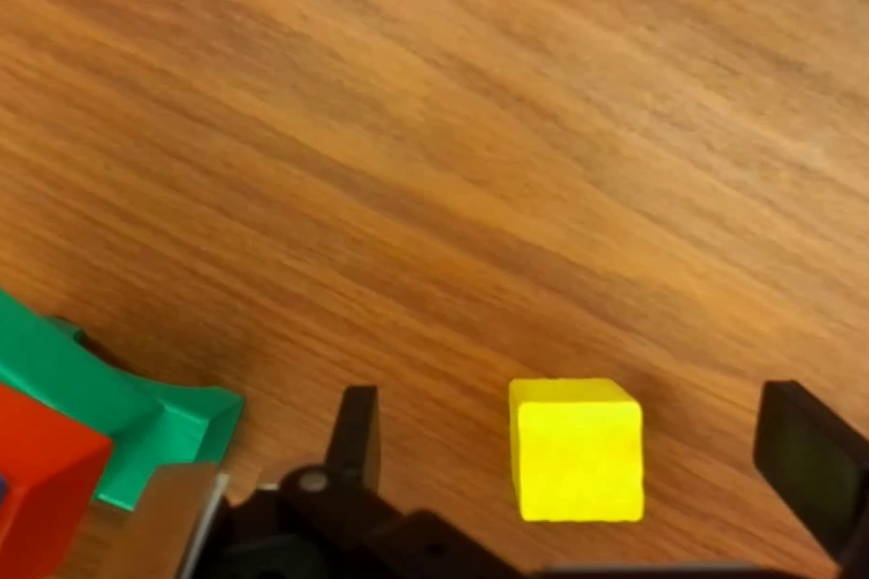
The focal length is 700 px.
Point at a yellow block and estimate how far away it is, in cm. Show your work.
Pixel: (580, 460)
Endpoints: (510, 450), (642, 450)
Size in the image = 642 − 510 = 132 px
Actual size ≈ 3.1 cm
Depth = focal length × actual size / size in the image = 700 × 3.1 / 132 = 16.4 cm
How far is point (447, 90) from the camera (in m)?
0.187
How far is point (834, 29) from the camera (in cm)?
18.2
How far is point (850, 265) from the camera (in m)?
0.189
